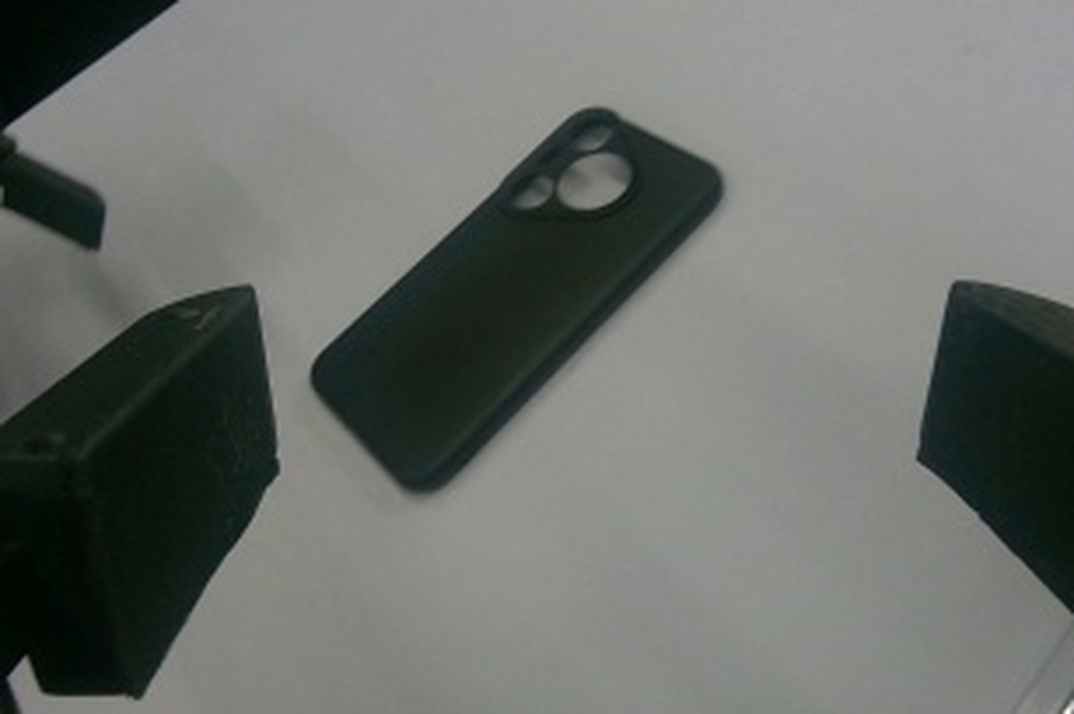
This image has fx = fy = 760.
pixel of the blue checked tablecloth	No blue checked tablecloth visible
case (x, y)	(523, 316)
